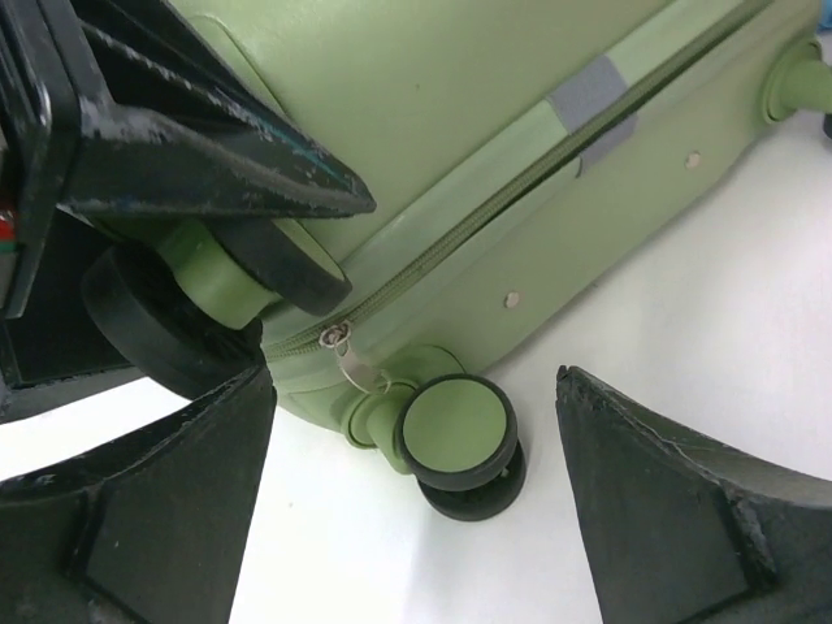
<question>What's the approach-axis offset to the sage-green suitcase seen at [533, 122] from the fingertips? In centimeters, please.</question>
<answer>around 11.4 cm</answer>
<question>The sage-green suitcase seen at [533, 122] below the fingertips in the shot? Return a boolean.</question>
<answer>false</answer>
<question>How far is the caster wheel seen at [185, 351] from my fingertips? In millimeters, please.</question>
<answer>around 57 mm</answer>
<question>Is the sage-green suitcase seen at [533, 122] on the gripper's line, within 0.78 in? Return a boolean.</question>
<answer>false</answer>
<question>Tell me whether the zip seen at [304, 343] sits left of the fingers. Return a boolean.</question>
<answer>true</answer>
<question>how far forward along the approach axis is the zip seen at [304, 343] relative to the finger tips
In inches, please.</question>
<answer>around 1.8 in</answer>
